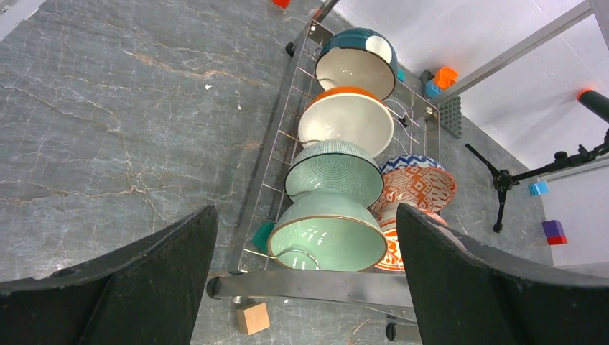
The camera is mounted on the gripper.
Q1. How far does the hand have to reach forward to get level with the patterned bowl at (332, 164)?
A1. The approach-axis offset between the TCP and the patterned bowl at (332, 164) is 13.5 cm.

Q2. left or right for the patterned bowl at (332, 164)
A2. Measured against the claw, the patterned bowl at (332, 164) lies right.

